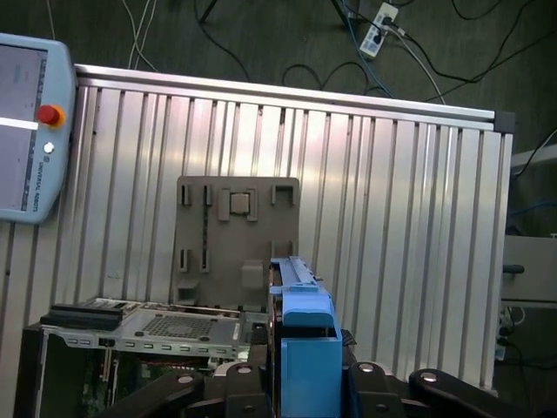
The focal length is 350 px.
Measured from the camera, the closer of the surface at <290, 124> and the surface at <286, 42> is the surface at <290, 124>.
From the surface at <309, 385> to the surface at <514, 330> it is 1.7 m.
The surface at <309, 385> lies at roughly 0.1 m from the camera.
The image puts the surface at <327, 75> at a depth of 1.5 m.
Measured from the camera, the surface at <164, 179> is 0.6 m away.
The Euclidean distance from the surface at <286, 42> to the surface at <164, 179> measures 1.1 m.
